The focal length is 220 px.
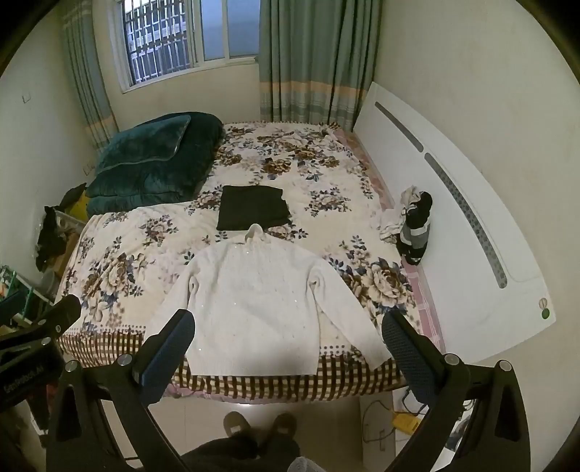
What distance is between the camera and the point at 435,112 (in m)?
0.663

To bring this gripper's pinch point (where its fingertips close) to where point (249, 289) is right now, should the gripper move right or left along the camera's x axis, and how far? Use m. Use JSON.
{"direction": "left", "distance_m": 0.119}

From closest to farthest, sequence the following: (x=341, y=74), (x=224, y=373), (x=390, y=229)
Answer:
(x=224, y=373) → (x=390, y=229) → (x=341, y=74)

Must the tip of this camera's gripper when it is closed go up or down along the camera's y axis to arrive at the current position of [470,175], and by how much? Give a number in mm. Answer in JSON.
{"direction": "up", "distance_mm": 290}

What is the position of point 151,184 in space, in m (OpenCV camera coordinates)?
(-0.651, -0.310, 0.902)

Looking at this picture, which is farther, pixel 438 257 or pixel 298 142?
pixel 298 142

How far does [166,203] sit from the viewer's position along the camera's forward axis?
945mm

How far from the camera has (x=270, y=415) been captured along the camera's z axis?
2.710 ft

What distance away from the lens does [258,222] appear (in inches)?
33.64

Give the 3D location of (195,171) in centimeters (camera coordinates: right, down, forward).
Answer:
(-43.2, -36.9, 95.4)

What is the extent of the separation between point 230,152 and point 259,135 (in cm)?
24.5

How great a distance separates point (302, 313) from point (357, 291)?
20.7cm

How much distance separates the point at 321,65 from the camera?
3.715ft

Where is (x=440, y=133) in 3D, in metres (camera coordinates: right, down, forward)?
(0.630, -0.473, 0.657)

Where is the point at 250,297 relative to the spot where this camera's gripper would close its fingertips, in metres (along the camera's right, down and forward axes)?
(-0.115, 0.114, 0.561)

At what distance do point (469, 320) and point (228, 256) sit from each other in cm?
86.8

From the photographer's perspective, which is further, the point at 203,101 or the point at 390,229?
the point at 203,101

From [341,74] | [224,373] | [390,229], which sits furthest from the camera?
[341,74]

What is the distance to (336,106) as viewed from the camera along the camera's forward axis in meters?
1.380

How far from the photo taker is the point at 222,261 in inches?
30.03

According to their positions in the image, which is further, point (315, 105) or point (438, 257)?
point (315, 105)

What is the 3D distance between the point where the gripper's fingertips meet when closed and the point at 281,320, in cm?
55.2

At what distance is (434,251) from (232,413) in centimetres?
111.6

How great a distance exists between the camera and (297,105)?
140.2 cm

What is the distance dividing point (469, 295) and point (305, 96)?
5.070ft

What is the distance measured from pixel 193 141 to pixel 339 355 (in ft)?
3.844

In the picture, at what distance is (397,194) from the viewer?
980mm
